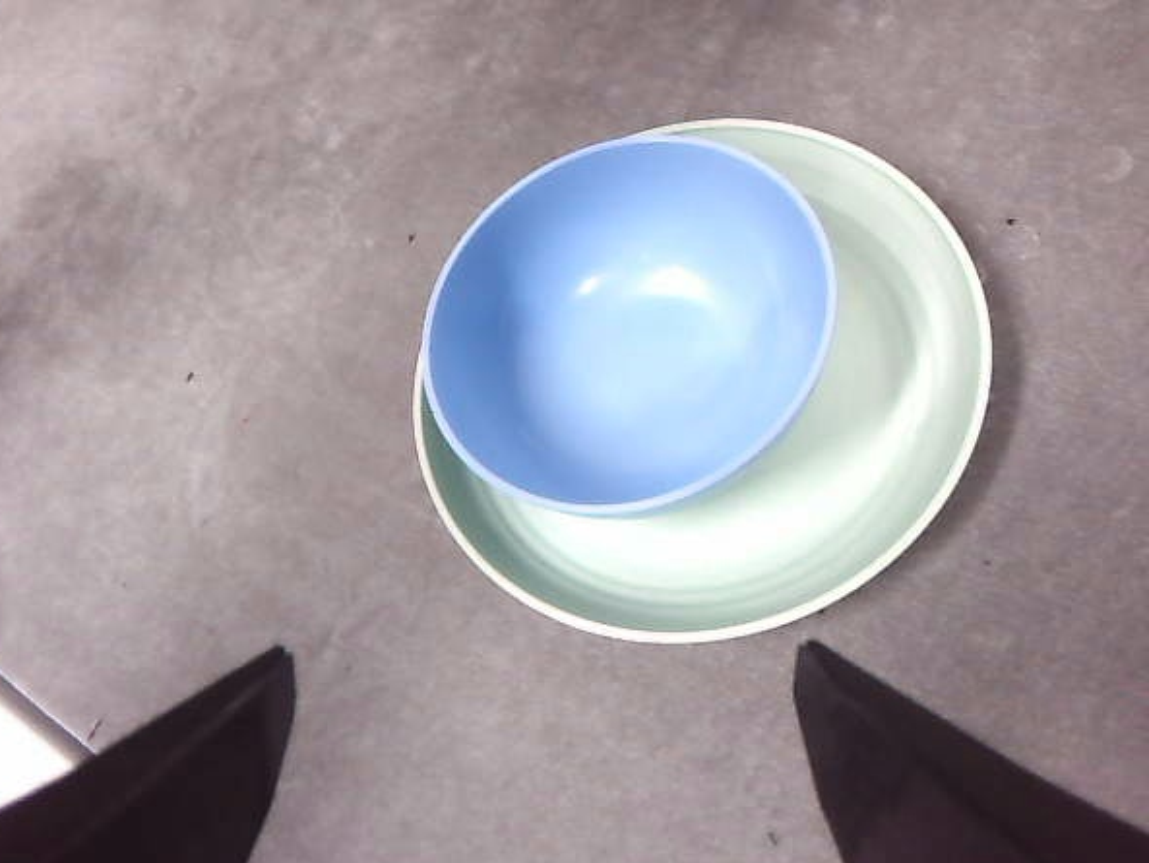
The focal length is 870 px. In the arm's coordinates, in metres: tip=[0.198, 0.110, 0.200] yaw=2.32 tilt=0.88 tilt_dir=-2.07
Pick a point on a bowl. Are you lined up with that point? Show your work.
Bowl: at (626, 320)
Where the gripper would land if lowered vertically: (741, 790)
Error right in the image ≈ -0.027 m
Error up in the image ≈ 0.173 m
Image right, in the arm's axes = (cos(yaw), sin(yaw)) = (cos(2.32), sin(2.32)) = (-0.681, 0.732)
Image up, in the arm's axes = (-sin(yaw), cos(yaw)) = (-0.732, -0.681)
Move = error right * image right + error up * image up = -0.027 * (-0.681, 0.732) + 0.173 * (-0.732, -0.681) = (-0.108, -0.138) m
New position = tip + move = (0.198, 0.110) + (-0.108, -0.138) = (0.090, -0.028) m
Length of the move = sqrt((-0.108)^2 + (-0.138)^2) = 0.175 m
Lined up (within 0.02 m)? 0.175 >= 0.02, so no
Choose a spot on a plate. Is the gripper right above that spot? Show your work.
Plate: at (878, 447)
Where the gripper would land if lowered vertically: (741, 790)
Error right in the image ≈ 0.056 m
Error up in the image ≈ 0.106 m
Image right, in the arm's axes = (cos(yaw), sin(yaw)) = (cos(2.32), sin(2.32)) = (-0.681, 0.732)
Image up, in the arm's axes = (-sin(yaw), cos(yaw)) = (-0.732, -0.681)
Move = error right * image right + error up * image up = 0.056 * (-0.681, 0.732) + 0.106 * (-0.732, -0.681) = (-0.116, -0.031) m
New position = tip + move = (0.198, 0.110) + (-0.116, -0.031) = (0.082, 0.079) m
Length of the move = sqrt((-0.116)^2 + (-0.031)^2) = 0.120 m
Lined up (within 0.02 m)? 0.120 >= 0.02, so no
